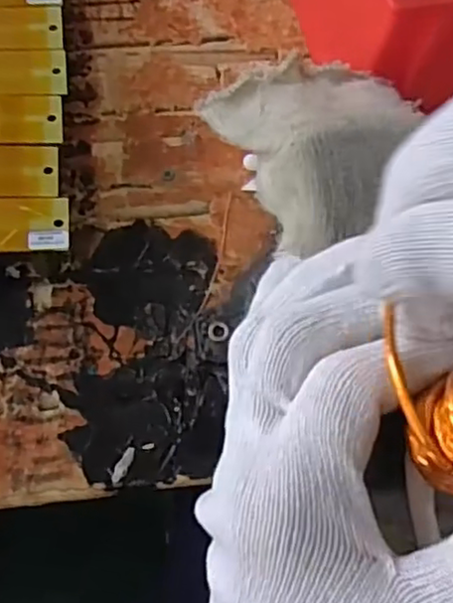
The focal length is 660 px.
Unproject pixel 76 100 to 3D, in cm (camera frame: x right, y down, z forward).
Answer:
(-9.3, -12.5, 40.9)

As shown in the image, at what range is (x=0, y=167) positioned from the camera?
0.35 meters

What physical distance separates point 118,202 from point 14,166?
0.06m

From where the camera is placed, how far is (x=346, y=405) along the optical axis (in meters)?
0.20

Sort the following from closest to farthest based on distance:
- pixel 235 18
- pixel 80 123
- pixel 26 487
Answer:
pixel 26 487, pixel 80 123, pixel 235 18

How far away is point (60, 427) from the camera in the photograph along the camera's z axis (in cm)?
33.6

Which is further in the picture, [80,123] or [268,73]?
[80,123]

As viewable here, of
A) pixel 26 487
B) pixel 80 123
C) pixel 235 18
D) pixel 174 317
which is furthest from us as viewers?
pixel 235 18

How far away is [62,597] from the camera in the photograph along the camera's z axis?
3.297 ft

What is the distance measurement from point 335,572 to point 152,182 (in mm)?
268

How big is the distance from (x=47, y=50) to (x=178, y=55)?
92 millimetres

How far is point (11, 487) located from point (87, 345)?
0.08m

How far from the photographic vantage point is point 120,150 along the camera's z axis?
401 mm

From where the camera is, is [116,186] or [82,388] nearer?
[82,388]

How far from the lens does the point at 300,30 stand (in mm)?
458

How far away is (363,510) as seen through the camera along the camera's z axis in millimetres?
191

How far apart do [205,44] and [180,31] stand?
0.02 metres

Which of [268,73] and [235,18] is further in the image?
[235,18]

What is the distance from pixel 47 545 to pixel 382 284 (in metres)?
0.96

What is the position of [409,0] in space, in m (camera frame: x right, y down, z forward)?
(0.086, -0.143, 0.325)

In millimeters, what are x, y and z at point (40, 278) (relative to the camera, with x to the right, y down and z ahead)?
(-104, -13, 362)

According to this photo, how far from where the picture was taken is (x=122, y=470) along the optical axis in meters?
0.33

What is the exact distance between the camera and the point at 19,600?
98.1 centimetres
